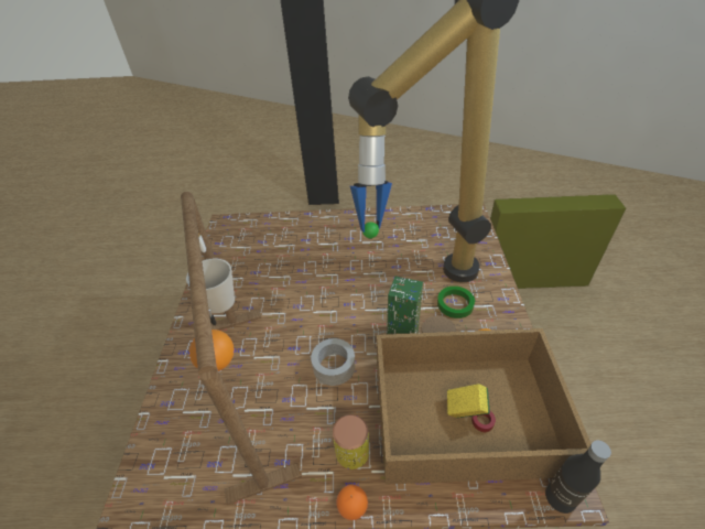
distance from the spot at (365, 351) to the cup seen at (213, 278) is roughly 0.471 m
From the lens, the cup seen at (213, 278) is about 0.875 m away.
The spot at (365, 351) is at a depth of 1.157 m.
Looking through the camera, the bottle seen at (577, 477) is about 0.764 m away.
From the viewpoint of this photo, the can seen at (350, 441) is 0.870 m away.
